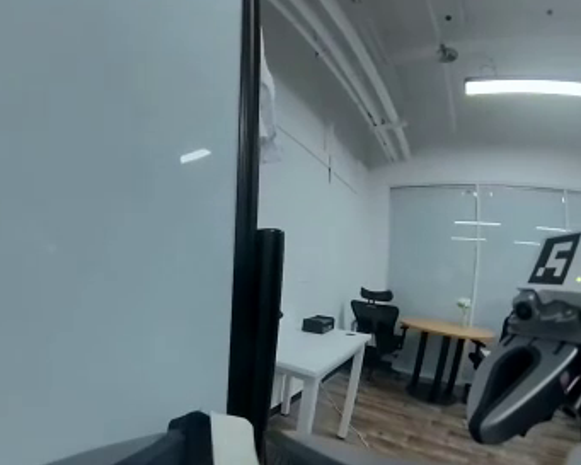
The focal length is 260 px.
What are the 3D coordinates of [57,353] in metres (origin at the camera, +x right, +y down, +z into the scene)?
(-0.087, 0.042, 0.063)

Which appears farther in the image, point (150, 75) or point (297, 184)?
point (297, 184)

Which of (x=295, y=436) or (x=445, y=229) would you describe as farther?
(x=445, y=229)

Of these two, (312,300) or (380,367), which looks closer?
(312,300)

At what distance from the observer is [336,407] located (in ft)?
6.581

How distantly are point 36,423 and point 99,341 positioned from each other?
0.044m

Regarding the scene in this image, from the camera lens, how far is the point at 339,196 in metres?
2.945

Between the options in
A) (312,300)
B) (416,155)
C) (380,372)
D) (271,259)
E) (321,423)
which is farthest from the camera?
(416,155)

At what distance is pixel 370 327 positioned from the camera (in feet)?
9.729

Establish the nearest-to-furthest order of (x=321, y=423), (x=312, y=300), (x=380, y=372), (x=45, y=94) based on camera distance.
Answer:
(x=45, y=94)
(x=321, y=423)
(x=312, y=300)
(x=380, y=372)

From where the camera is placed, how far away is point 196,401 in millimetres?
121

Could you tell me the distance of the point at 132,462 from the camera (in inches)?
1.77

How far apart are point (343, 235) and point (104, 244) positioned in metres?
2.954

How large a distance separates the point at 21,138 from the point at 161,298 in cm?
9.2

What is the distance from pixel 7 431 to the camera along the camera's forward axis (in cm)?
3.7

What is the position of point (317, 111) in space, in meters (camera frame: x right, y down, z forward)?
(0.298, -1.195, 2.643)

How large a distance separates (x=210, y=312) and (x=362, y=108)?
2984 millimetres

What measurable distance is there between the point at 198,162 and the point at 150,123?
33 mm

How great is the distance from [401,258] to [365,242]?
21.33 inches

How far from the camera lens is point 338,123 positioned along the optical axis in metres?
3.105

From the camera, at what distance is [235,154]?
168 millimetres

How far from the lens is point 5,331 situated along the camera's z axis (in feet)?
0.161

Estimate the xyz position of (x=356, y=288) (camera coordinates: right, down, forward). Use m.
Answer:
(0.872, 0.692, 3.354)
